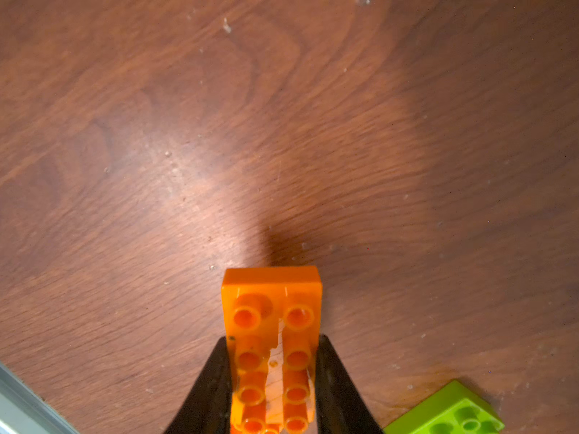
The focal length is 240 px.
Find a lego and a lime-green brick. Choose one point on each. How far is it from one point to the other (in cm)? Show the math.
Lego: pixel (272, 297), depth: about 7.9 cm
Lime-green brick: pixel (453, 412), depth: about 12.5 cm
Offset across the image: about 11.6 cm
Depth offset = 12.5 - 7.9 = 4.6 cm
Distance = sqrt(offset across the image^2 + depth offset^2) = sqrt(11.6^2 + 4.6^2) = 12.5 cm
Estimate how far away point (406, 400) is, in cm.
13.7
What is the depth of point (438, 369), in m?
0.129
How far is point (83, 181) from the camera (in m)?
0.100
